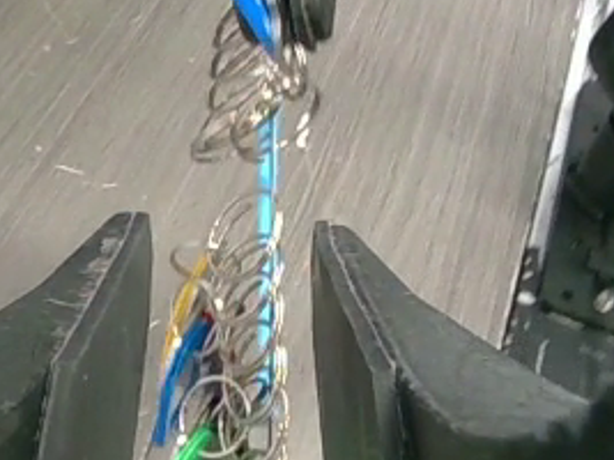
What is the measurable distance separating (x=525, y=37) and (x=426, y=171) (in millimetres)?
167

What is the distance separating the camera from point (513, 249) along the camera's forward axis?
55.5cm

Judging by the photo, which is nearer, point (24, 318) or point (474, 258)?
point (24, 318)

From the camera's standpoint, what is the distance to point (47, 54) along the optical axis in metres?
0.58

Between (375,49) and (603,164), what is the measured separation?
0.593 ft

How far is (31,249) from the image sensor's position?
495 mm

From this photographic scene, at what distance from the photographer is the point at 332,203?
0.55m

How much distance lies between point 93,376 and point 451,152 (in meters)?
0.52

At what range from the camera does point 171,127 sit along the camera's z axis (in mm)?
563

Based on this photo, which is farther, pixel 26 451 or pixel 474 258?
pixel 474 258

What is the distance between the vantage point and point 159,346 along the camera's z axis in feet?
1.56

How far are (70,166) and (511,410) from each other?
0.48 meters

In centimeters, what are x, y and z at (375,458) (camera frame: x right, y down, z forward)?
(0.5, 1.8, 7.6)

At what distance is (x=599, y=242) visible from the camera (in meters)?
0.55

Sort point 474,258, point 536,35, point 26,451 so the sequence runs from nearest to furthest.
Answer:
point 26,451 → point 474,258 → point 536,35

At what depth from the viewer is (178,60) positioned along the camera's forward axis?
598 mm

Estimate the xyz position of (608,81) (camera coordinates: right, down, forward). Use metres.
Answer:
(0.164, -0.082, 0.499)

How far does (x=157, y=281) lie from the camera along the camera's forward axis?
0.50m

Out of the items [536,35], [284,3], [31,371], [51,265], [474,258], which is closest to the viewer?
[31,371]

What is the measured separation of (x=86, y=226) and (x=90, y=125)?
77mm

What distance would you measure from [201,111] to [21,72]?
4.72 inches

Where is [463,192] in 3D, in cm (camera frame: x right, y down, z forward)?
(9.7, -2.5, 57.4)

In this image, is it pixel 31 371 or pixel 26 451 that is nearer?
pixel 26 451
